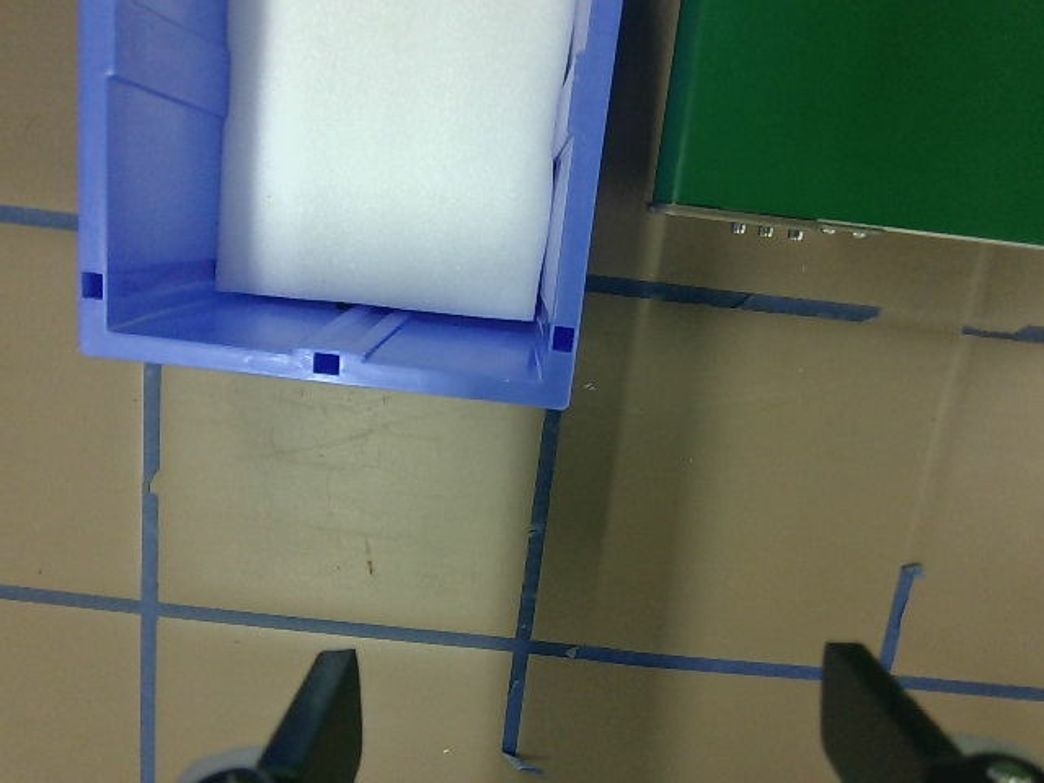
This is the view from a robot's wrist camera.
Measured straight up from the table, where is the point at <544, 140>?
About 1.4 inches
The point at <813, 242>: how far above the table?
About 0.0 inches
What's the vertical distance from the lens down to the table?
About 17.3 inches
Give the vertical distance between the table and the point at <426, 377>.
About 5.5 inches
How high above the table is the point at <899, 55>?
About 2.8 inches
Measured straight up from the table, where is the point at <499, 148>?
About 1.4 inches
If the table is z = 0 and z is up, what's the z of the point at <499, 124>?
About 1.4 inches
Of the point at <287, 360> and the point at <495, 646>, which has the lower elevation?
The point at <495, 646>
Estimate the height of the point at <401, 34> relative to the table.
About 1.3 inches
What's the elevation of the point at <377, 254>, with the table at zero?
About 1.5 inches
